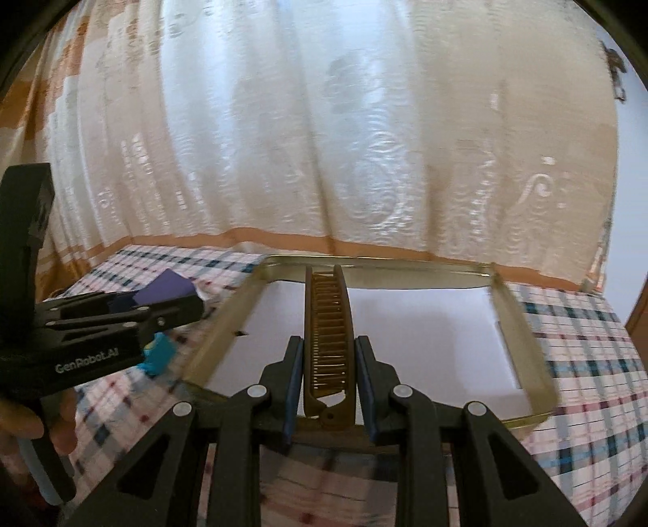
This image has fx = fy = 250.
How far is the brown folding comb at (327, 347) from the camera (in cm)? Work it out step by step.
Actual size ≈ 2.3 cm
Opposite edges: (304, 347), (354, 347)
Size in the image = 354 - 304 = 50 px
Distance from the camera = focal length × actual size / size in the image = 250 × 2.3 / 50 = 11.5 cm
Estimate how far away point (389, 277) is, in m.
0.295
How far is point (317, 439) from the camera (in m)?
0.144
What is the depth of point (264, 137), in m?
0.301
